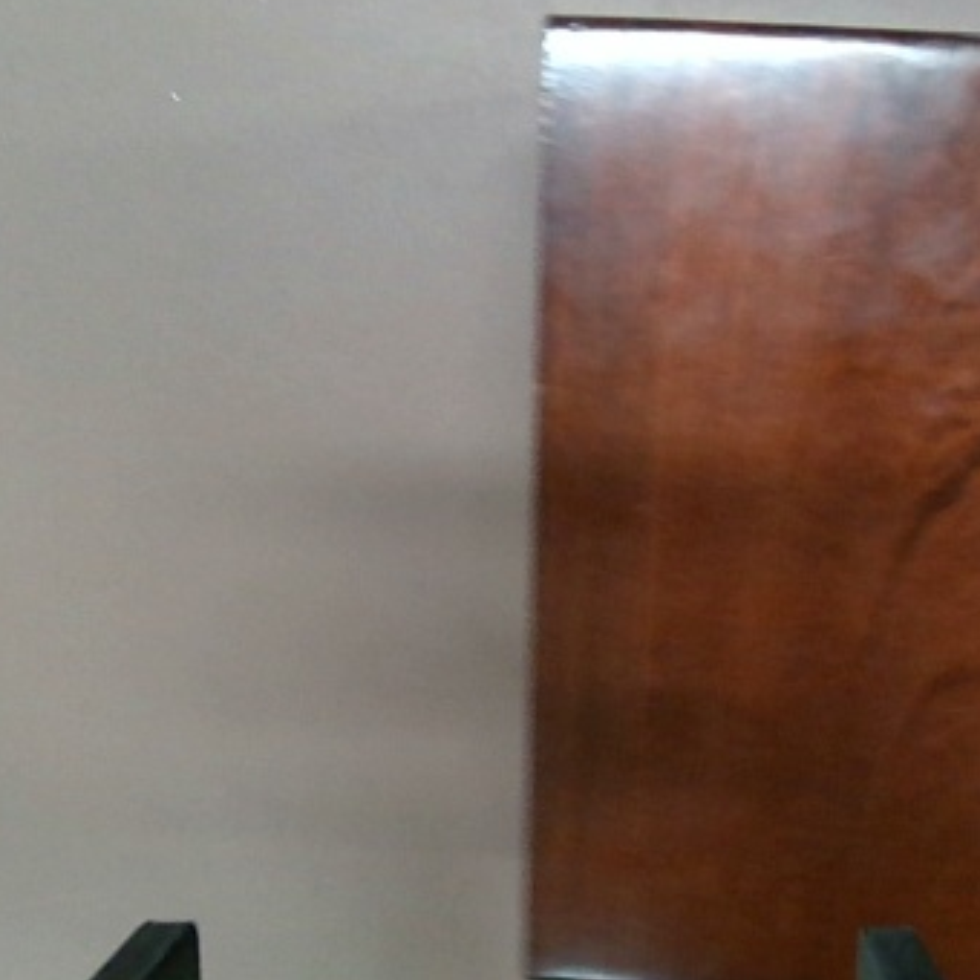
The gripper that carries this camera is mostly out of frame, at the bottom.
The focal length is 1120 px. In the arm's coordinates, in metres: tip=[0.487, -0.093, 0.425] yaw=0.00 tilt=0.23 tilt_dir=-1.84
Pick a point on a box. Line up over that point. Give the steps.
Box: at (938, 497)
Going straight down, the gripper lands at: (608, 516)
Error right in the image ≈ 0.109 m
Error up in the image ≈ 0.005 m
Image right, in the arm's axes = (cos(yaw), sin(yaw)) = (cos(0.00), sin(0.00)) = (1.000, 0.000)
Image up, in the arm's axes = (-sin(yaw), cos(yaw)) = (0.000, 1.000)
Move = error right * image right + error up * image up = 0.109 * (1.000, 0.000) + 0.005 * (0.000, 1.000) = (0.109, 0.005) m
Target = tip + move = (0.487, -0.093) + (0.109, 0.005) = (0.596, -0.088) m
Length of the move = sqrt(0.109^2 + 0.005^2) = 0.109 m
Lined up before the move (within 0.02 m)? 0.109 >= 0.02, so no
